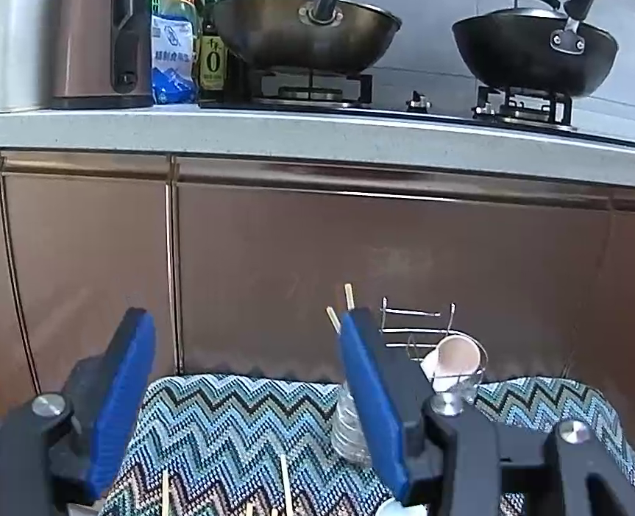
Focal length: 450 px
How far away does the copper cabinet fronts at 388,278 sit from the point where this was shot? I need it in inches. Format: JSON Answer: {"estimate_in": 21.3}
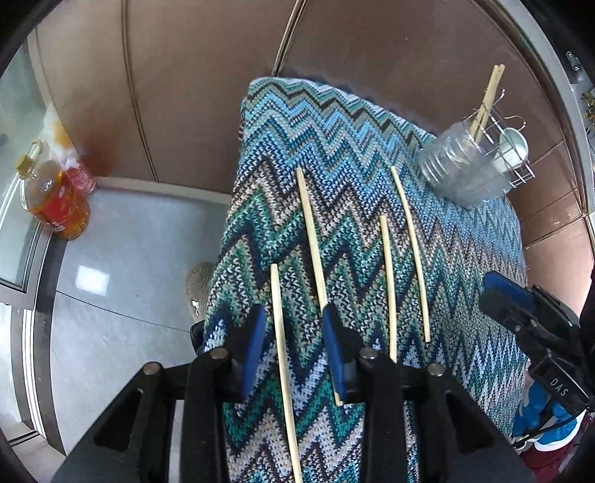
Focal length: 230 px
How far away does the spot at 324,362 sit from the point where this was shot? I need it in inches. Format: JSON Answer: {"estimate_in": 6.0}
